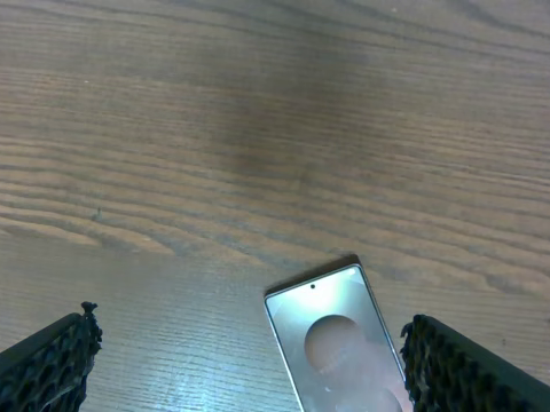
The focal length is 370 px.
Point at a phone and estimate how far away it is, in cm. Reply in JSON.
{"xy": [334, 339], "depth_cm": 27.1}
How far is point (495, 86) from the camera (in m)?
0.305
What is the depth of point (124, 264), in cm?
29.2
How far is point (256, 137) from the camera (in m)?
0.304
